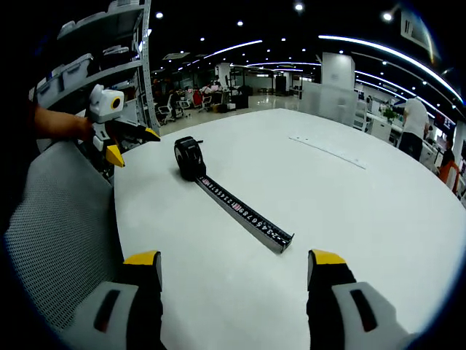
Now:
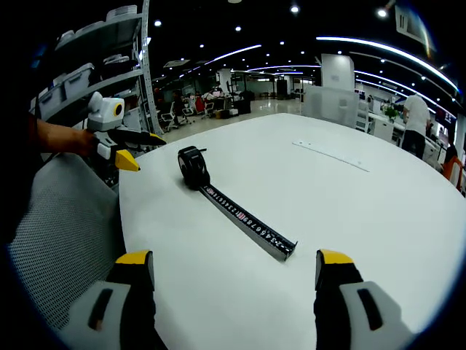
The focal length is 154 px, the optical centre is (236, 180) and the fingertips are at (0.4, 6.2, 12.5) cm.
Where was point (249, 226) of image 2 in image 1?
[245, 217]
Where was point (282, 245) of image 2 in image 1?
[278, 236]
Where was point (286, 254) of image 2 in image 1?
[282, 245]
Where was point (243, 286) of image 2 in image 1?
[239, 278]
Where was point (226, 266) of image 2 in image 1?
[221, 257]
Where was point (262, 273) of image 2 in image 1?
[258, 265]
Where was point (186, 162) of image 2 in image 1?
[183, 153]
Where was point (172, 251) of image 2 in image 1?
[167, 241]
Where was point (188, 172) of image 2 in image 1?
[184, 162]
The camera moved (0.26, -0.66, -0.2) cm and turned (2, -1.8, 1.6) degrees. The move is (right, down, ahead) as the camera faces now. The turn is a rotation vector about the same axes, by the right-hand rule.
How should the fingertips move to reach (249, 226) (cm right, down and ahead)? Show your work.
Match in image 1: (245, 217)
Lens distortion: small
Without the rotation = (245, 217) rotated by (-2, 1.8, -1.6) degrees = (251, 222)
Shift in y = 222 - 226 = -4 px, too small to triangulate
Depth by eye ≈ 22.8 cm
Right of the camera ≈ 2.0 cm
Down from the camera ≈ 7.0 cm
From the fingertips = (right, down, depth) - fingertips = (2.0, 7.0, 22.8) - (0.4, 6.2, 12.5) = (1.6, 0.8, 10.3) cm
Between the fingers? no
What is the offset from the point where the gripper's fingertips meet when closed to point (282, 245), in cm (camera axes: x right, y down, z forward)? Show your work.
Match in image 1: (278, 236)
Lens distortion: small
Without the rotation = (278, 236) rotated by (-2, 1.8, -1.6) degrees = (286, 241)
Shift in x = 286 - 282 = 4 px, too small to triangulate
Depth by eye ≈ 19.0 cm
Right of the camera ≈ 6.3 cm
Down from the camera ≈ 8.7 cm
From the fingertips = (right, down, depth) - fingertips = (6.3, 8.7, 19.0) - (0.4, 6.2, 12.5) = (5.9, 2.5, 6.5) cm
Between the fingers? no
